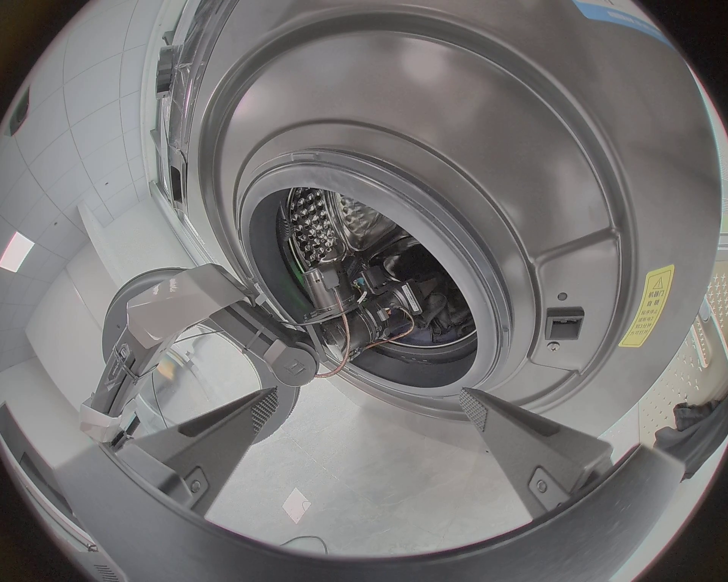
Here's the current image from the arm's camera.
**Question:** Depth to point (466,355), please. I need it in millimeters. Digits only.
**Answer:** 235

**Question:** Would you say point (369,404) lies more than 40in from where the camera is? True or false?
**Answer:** False

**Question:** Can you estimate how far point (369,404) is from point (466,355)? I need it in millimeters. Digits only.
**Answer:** 379

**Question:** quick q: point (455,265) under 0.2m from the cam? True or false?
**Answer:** True

